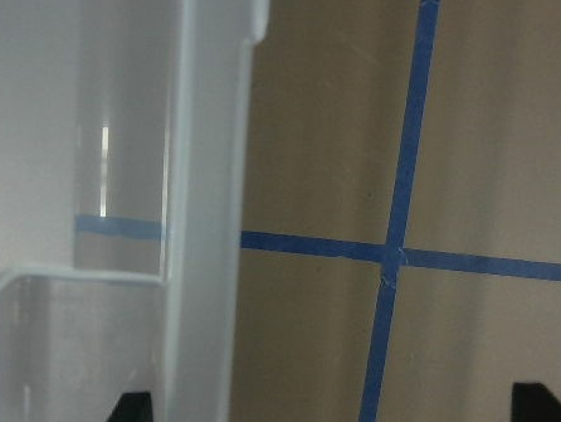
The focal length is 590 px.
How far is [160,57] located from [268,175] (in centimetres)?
8.4

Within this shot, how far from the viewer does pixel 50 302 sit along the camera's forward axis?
327 mm

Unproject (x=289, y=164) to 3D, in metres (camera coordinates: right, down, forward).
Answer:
(0.005, -0.025, 0.315)

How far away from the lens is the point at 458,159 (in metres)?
0.318

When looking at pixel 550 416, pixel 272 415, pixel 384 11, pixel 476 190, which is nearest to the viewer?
pixel 550 416

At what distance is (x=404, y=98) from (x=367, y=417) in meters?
0.186

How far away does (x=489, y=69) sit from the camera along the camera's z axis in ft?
1.011

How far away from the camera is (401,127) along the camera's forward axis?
12.32 inches

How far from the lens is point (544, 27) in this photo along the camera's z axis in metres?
0.304

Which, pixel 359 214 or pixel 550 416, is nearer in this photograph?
pixel 550 416

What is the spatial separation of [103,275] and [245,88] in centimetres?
12.8

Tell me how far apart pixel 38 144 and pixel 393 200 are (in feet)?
0.630

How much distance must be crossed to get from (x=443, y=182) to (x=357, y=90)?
6.9 cm

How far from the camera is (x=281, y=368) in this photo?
340mm

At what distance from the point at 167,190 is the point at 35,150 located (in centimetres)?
7.2

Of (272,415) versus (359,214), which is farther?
(272,415)

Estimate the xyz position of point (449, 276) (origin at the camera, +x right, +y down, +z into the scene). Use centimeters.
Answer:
(9.6, 3.7, 33.2)

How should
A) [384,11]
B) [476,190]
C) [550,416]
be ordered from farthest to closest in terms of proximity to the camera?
[476,190]
[384,11]
[550,416]

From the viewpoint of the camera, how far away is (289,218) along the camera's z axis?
322 mm

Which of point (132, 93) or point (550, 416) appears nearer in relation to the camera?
point (550, 416)

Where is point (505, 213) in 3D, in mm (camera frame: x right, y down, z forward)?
(125, 1, 325)

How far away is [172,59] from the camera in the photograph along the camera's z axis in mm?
302

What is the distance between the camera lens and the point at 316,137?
1.026 feet
